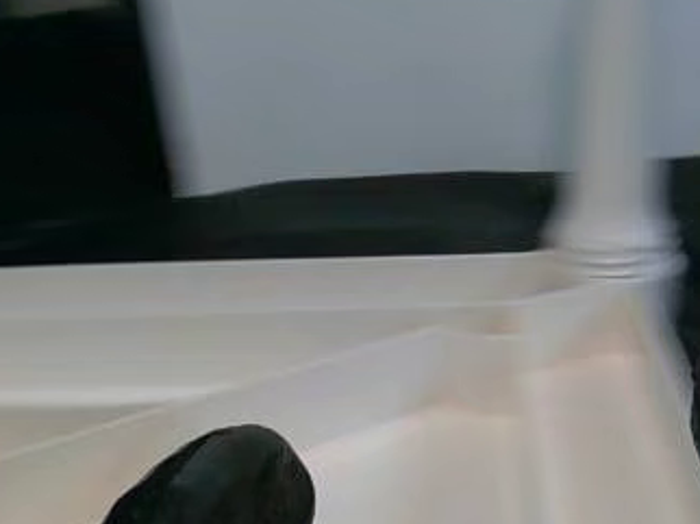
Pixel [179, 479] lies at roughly 0.080 m from the camera.
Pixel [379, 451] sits 0.306 m from the camera.
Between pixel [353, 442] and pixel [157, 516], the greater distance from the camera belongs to pixel [353, 442].
